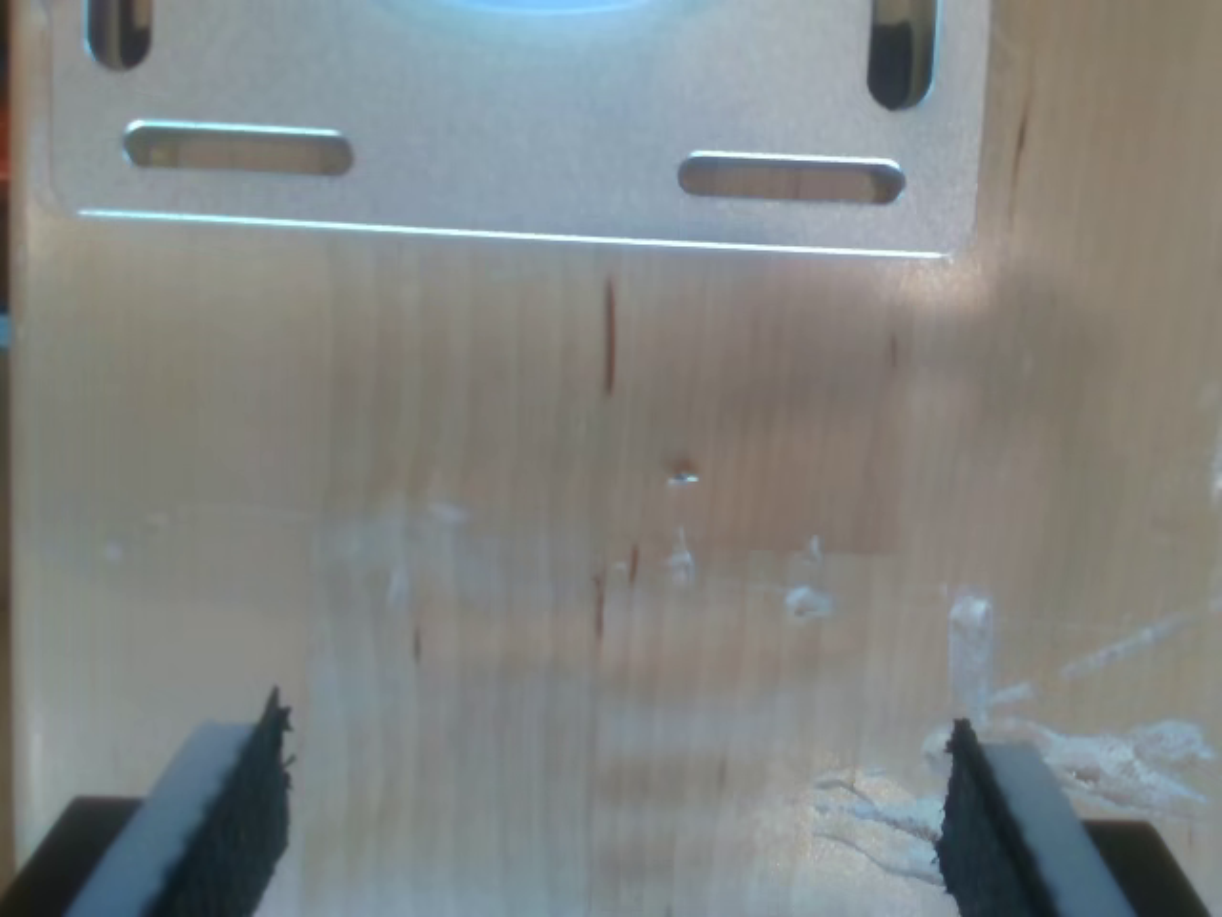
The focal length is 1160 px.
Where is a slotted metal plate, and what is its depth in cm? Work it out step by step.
Location: (518, 182)
Opposite edges: (41, 129), (982, 129)
Size in pixels = 982 - 41 = 941 px
Real size ≈ 12.9 cm
Depth = focal length * real size / size in pixels = 1160 * 12.9 / 941 = 15.9 cm
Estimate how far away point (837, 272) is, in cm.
16.6
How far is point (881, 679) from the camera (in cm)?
17.3
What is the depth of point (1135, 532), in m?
0.171
